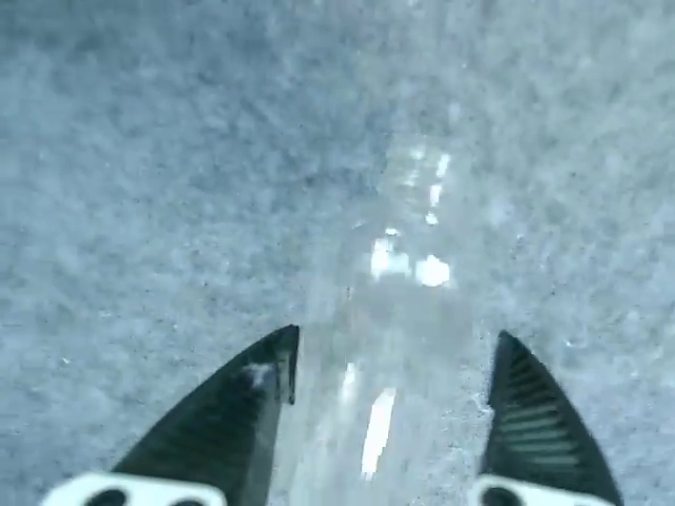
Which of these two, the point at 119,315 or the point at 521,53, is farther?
the point at 119,315

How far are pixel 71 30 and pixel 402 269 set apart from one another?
0.12 meters

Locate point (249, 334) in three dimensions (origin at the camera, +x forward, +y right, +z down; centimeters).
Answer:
(17.1, -3.6, 2.9)

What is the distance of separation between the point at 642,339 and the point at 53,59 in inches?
8.42

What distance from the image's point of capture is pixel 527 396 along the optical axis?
3.99 inches

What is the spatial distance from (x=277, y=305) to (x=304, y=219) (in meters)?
0.03

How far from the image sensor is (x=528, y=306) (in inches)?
6.63

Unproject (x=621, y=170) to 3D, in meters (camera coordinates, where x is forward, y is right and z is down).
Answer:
(0.152, 0.087, -0.027)

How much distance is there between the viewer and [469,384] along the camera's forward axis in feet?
0.59

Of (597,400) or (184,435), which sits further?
(597,400)

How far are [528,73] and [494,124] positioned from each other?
0.02 meters

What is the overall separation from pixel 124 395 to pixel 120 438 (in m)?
0.02

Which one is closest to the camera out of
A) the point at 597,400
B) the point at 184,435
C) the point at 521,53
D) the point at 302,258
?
the point at 184,435

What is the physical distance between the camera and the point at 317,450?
0.621ft

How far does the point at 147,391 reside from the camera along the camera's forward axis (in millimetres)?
178

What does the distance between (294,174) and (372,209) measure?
0.03m

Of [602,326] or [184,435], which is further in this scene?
[602,326]

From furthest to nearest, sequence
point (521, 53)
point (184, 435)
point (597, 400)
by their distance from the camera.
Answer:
point (597, 400)
point (521, 53)
point (184, 435)

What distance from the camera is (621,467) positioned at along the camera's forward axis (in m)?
0.19

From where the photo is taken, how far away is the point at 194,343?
6.75 inches

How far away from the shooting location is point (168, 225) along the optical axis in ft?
0.51

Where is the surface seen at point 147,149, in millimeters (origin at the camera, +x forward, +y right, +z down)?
(148, -63, -32)

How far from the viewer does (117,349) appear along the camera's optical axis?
172 mm
